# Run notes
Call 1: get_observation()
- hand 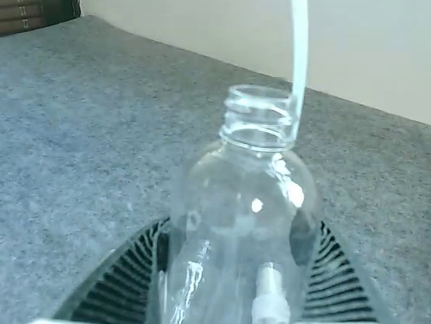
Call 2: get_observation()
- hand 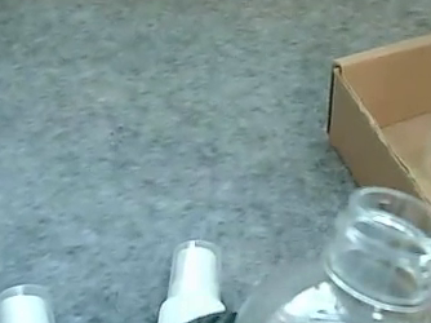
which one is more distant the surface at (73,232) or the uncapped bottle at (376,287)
the surface at (73,232)
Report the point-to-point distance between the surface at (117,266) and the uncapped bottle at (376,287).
0.145 m
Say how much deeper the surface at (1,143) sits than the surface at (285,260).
0.062 m
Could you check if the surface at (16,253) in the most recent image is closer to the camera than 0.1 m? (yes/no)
no
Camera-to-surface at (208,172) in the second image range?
0.254 m
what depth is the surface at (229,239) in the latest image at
0.227 m
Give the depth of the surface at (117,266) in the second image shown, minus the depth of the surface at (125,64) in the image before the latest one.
-0.310 m
